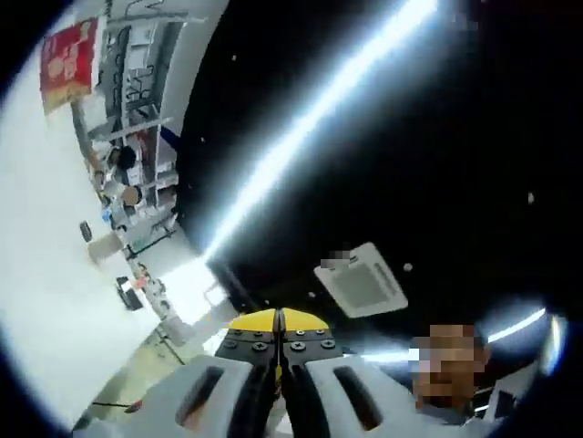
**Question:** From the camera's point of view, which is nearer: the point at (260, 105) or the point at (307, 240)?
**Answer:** the point at (260, 105)

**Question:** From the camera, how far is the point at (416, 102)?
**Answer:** 1.05 m

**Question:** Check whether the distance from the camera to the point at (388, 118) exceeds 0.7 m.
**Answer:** yes

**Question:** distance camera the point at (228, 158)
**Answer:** 2.79 m

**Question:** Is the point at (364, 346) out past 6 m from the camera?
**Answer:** no

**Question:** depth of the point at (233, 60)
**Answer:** 1.83 m

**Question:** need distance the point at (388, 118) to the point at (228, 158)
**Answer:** 2.32 m

